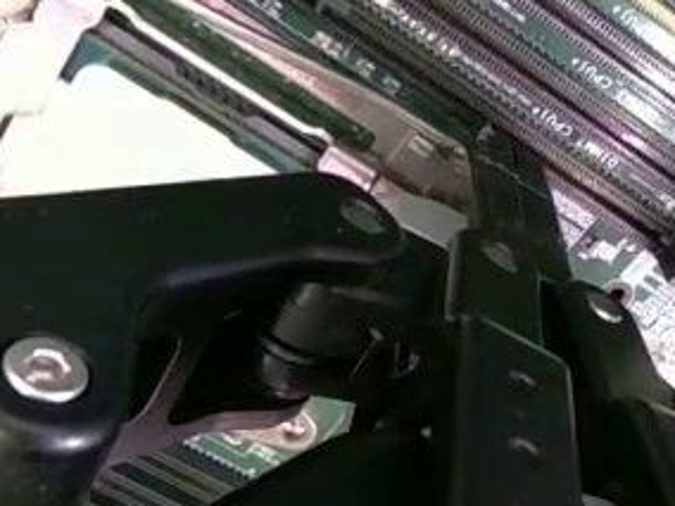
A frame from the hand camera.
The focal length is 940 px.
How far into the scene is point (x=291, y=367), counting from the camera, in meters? 0.111 m
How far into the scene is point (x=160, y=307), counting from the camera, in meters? 0.091 m
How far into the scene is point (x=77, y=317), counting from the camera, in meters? 0.081 m
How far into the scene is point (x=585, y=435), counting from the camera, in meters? 0.104 m
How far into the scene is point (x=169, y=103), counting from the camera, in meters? 0.149 m
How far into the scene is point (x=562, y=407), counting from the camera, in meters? 0.092 m
